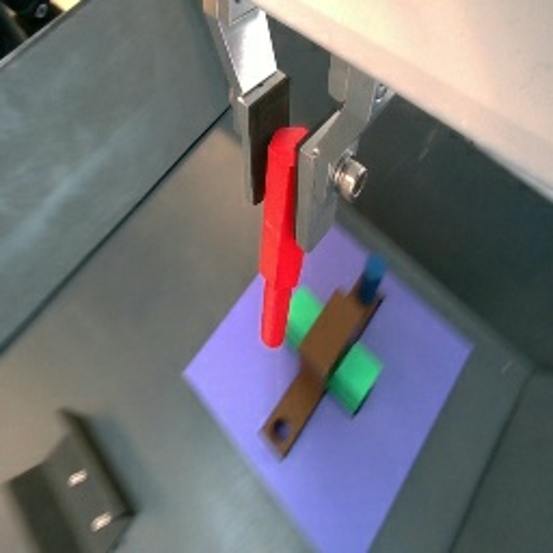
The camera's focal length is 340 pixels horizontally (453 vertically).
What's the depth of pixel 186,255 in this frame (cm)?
50.0 centimetres

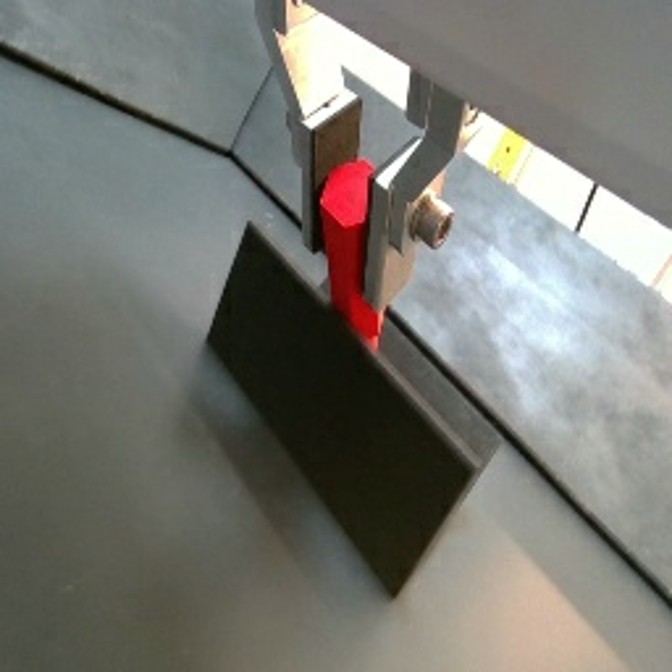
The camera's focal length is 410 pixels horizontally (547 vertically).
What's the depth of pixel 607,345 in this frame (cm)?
36.7 centimetres

